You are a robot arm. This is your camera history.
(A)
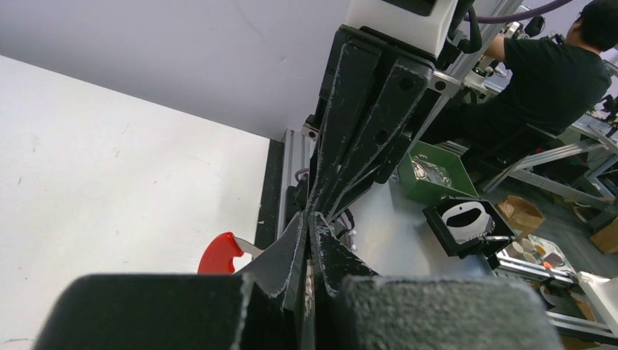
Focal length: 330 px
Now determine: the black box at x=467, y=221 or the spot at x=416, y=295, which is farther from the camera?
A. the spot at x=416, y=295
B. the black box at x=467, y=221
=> B
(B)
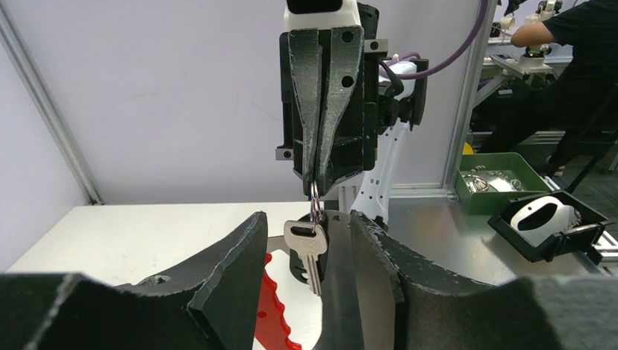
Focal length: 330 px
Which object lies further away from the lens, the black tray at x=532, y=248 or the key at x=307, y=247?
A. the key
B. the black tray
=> B
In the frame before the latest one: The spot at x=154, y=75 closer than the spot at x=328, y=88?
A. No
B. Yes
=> A
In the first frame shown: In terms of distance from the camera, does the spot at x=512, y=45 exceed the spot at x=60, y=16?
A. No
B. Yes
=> B
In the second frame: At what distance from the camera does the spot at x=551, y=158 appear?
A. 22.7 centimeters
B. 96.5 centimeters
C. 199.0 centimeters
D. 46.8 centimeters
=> C
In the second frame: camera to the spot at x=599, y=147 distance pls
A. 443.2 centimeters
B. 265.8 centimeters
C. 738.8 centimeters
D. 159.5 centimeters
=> D
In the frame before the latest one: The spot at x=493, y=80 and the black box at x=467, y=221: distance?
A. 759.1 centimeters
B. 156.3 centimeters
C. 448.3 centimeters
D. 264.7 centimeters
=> B
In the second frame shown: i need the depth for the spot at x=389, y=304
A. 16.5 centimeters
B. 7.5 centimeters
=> B
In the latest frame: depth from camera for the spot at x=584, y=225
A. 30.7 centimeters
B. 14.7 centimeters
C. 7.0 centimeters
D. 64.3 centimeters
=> D
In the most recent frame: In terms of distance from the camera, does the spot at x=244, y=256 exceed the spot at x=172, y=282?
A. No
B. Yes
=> B
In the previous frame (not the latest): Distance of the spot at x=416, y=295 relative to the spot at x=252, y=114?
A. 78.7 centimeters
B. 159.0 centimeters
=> A
